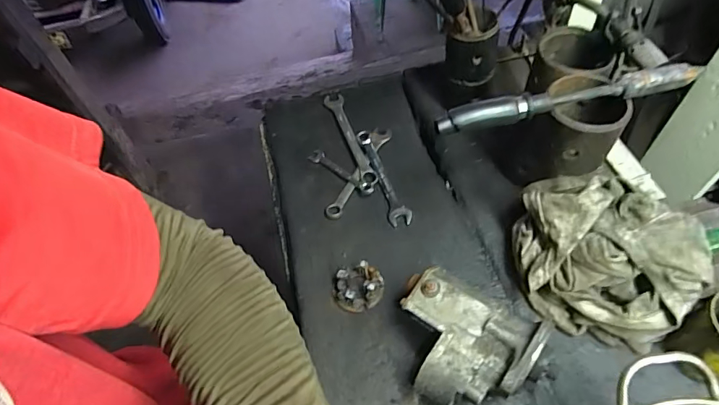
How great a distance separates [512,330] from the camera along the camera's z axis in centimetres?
48.3

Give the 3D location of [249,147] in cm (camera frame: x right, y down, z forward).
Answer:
(-49.2, -24.4, 195.7)

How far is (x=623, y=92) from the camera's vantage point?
466 mm

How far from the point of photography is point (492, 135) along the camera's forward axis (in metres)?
0.727

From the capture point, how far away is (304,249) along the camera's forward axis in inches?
26.80

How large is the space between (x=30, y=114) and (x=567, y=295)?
22.24 inches

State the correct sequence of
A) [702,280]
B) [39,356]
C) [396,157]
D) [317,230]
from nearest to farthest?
[39,356] < [702,280] < [317,230] < [396,157]

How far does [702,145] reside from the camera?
2.363ft

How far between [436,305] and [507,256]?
0.574ft

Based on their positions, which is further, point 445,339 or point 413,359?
point 413,359

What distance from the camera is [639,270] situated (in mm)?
483

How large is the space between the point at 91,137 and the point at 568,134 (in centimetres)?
44.7

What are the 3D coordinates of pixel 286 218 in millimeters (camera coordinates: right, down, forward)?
(-121, 26, 729)

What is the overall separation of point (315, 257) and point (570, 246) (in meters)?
0.355

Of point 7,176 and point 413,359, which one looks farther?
point 413,359

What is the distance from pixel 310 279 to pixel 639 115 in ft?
2.861

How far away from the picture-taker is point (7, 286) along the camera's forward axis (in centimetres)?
20.0

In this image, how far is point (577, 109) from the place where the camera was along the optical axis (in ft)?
1.759

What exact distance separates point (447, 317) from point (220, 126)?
2.233 metres

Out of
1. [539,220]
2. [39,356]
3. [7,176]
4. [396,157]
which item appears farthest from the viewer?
[396,157]

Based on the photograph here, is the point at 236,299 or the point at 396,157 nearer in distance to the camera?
the point at 236,299

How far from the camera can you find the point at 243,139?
6.450 feet

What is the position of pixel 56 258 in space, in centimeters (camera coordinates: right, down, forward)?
(-14.6, 2.7, 21.2)
